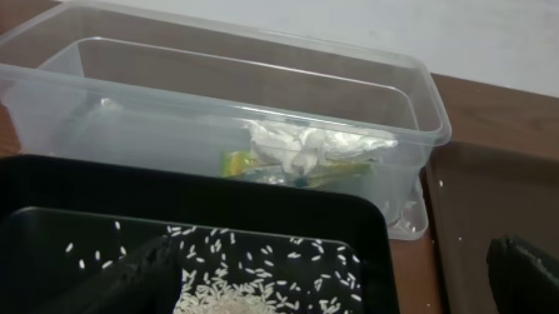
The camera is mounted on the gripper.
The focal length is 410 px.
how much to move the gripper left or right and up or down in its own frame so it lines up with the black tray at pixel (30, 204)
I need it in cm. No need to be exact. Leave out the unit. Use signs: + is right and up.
-21, -11

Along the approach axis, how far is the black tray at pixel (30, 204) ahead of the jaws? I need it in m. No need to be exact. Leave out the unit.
0.16

